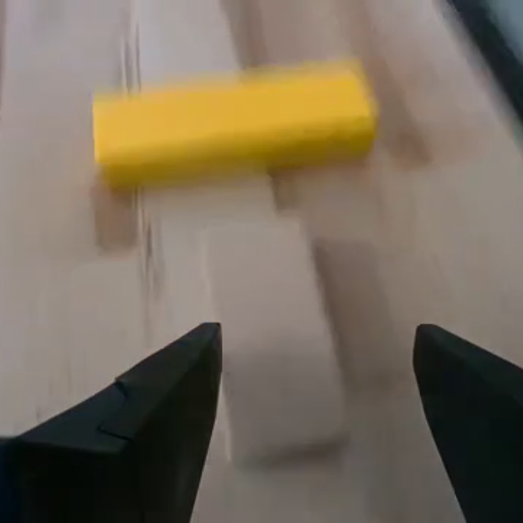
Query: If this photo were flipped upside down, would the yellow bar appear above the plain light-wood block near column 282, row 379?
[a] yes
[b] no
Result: [b] no
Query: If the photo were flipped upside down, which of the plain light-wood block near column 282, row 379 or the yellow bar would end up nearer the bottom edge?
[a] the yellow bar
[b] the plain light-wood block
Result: [a] the yellow bar
